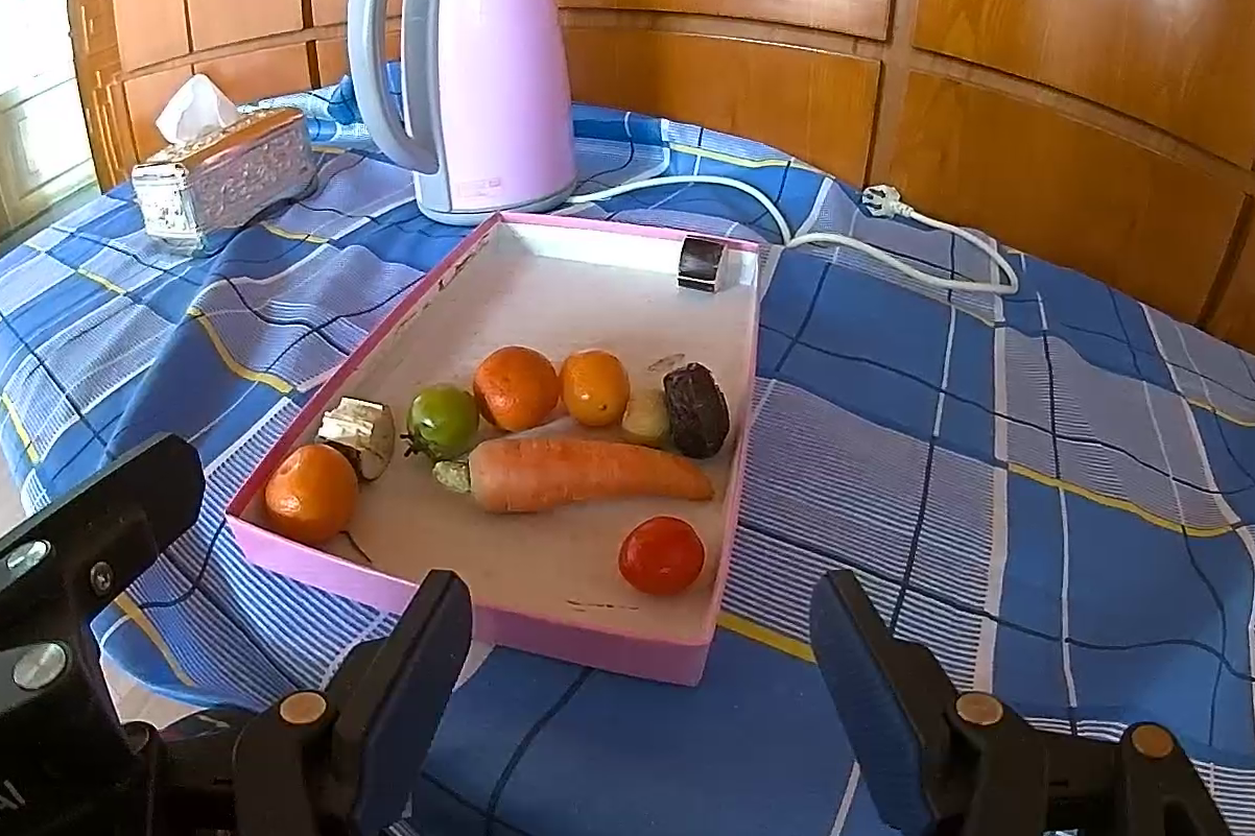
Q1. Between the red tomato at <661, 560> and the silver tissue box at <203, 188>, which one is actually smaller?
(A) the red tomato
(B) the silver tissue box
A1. A

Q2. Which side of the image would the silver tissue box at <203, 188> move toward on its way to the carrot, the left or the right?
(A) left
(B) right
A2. B

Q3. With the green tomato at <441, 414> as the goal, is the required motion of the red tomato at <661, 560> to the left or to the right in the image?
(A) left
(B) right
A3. A

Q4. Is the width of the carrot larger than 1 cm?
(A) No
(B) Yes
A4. B

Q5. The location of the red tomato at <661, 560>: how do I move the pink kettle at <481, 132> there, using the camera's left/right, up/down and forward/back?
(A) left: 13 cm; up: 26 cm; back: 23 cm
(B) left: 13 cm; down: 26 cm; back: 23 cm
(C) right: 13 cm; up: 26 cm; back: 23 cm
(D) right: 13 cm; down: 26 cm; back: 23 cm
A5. D

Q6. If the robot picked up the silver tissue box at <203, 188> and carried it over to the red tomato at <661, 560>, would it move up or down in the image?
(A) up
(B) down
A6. B

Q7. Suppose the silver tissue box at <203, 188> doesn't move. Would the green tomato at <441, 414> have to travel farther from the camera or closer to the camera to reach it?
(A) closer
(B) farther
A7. B

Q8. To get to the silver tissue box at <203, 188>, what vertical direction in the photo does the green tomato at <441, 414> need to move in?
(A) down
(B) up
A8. B

